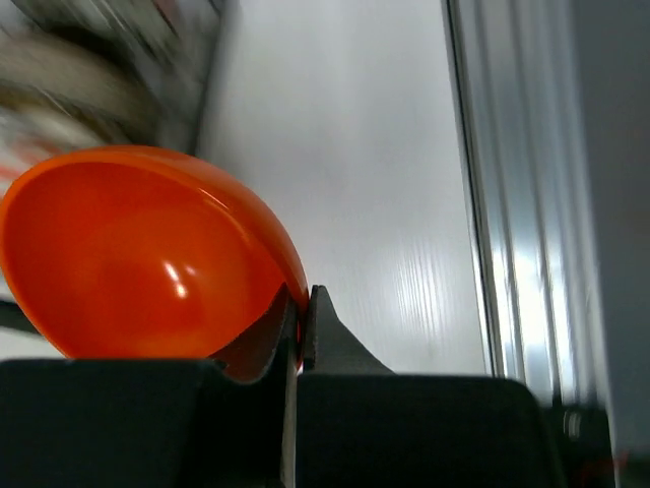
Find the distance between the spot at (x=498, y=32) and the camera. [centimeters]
31 centimeters

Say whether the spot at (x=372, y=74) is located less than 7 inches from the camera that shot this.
no

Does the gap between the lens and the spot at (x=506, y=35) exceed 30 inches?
no

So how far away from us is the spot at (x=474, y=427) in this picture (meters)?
0.03 meters

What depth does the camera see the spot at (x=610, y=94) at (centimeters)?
32 centimeters

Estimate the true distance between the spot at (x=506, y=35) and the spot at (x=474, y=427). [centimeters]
36 centimeters

